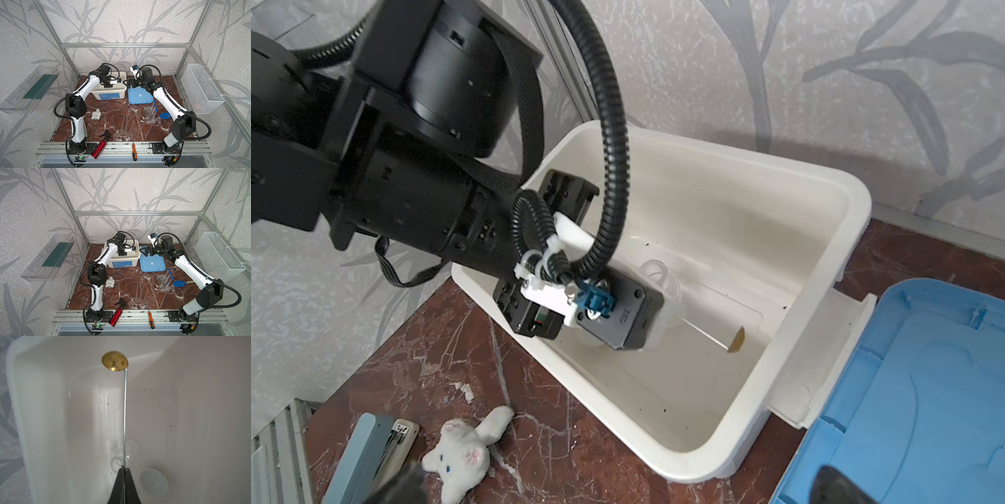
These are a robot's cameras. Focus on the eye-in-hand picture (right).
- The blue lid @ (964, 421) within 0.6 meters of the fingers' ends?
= Yes.
